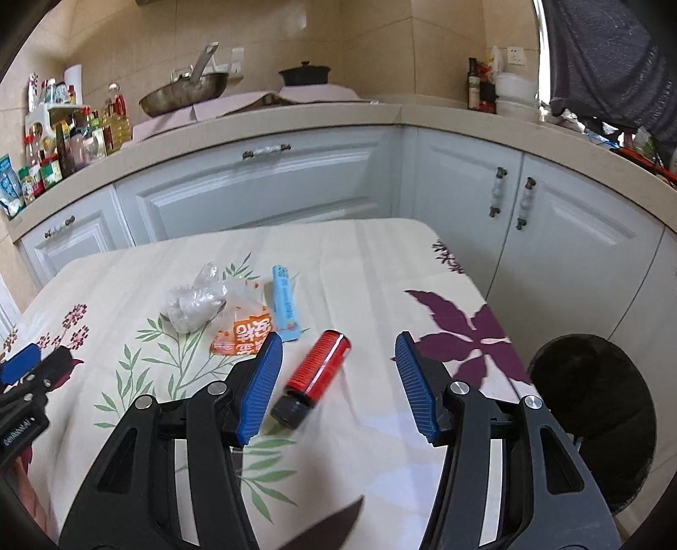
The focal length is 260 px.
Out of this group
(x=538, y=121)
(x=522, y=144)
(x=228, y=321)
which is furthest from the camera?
(x=538, y=121)

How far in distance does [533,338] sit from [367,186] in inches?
24.85

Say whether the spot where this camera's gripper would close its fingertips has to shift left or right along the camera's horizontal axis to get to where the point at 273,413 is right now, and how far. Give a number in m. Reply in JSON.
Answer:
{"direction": "left", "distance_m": 0.040}

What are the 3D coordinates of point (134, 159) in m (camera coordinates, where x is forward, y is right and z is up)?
(0.408, -0.458, 0.254)

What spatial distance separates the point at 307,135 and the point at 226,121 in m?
0.207

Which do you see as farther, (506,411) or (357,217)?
(357,217)

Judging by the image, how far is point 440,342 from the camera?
190mm

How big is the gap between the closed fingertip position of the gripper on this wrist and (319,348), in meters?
0.042

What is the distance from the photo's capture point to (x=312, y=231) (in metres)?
0.352

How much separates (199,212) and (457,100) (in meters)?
0.970

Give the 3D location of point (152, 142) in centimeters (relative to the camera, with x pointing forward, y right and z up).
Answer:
(41.2, -41.2, 28.7)

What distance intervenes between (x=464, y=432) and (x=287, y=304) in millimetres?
184

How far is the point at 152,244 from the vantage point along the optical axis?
36.4 centimetres

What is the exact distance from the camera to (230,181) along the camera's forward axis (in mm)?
568

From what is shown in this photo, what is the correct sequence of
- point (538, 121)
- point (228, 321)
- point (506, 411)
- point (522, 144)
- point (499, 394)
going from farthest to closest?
point (538, 121), point (522, 144), point (228, 321), point (499, 394), point (506, 411)

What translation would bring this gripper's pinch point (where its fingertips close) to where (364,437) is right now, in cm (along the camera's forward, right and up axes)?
(0.5, 1.4, -6.2)

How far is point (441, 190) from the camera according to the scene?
65.5cm

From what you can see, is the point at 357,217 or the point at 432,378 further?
the point at 357,217

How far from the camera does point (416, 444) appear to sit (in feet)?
0.415

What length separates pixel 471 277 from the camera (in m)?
0.653

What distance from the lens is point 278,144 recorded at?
57.0cm

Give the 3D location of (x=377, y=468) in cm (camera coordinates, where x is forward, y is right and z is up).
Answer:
(11.7, 2.1, -11.1)

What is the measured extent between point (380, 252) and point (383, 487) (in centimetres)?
24.1

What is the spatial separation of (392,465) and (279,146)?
63.2 cm

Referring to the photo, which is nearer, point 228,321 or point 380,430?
point 380,430

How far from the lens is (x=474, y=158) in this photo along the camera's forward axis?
51.6 cm

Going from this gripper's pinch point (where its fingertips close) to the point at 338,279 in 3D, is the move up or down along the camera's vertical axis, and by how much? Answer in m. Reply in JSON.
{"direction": "up", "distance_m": 0.030}
